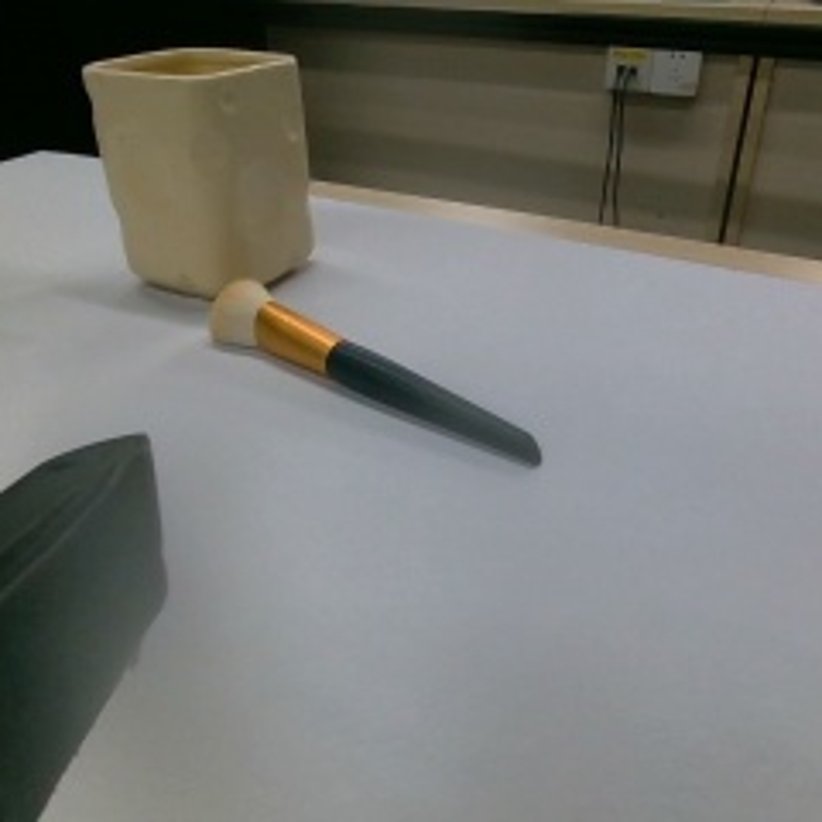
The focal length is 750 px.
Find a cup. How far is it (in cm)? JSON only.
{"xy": [196, 107], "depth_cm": 32.2}
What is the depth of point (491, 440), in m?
0.269
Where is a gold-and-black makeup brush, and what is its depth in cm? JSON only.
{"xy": [251, 320], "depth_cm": 32.6}
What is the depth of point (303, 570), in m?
0.220
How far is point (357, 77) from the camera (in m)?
1.629
